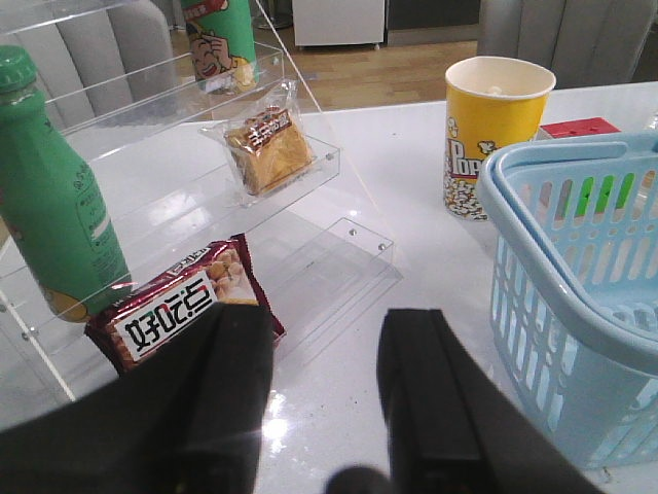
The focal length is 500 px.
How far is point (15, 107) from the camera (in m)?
0.310
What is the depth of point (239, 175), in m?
0.515
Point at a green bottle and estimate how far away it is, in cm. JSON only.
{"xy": [53, 211], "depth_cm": 34.3}
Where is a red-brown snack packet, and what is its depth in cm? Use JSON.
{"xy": [129, 331], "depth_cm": 37.6}
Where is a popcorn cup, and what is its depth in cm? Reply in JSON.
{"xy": [501, 102], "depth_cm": 54.0}
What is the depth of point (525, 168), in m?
0.437
